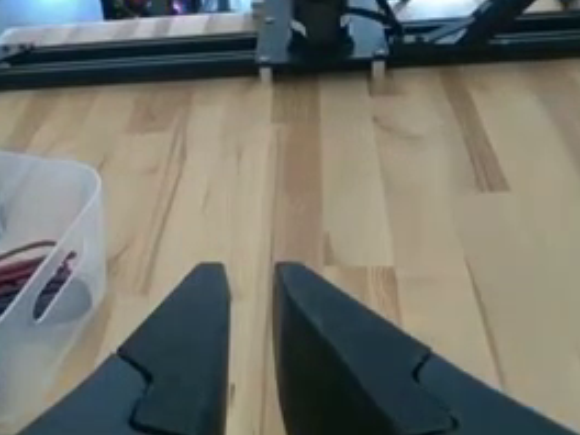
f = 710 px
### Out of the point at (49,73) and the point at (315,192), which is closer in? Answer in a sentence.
Between the point at (49,73) and the point at (315,192), the lens is nearest to the point at (315,192).

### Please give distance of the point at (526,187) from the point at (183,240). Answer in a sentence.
The Euclidean distance from the point at (526,187) to the point at (183,240) measures 245 mm.

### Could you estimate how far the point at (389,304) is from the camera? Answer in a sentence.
Along the camera's viewing axis, the point at (389,304) is 440 mm out.

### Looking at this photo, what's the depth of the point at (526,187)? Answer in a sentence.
The camera sees the point at (526,187) at a depth of 530 mm.

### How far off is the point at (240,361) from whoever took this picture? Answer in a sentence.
The image puts the point at (240,361) at a depth of 405 mm.

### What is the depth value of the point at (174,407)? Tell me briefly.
The depth of the point at (174,407) is 63 mm.

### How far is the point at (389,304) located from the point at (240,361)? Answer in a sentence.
From the point at (389,304) to the point at (240,361) it is 98 mm.

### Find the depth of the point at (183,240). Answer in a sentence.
The point at (183,240) appears at a camera distance of 499 mm.

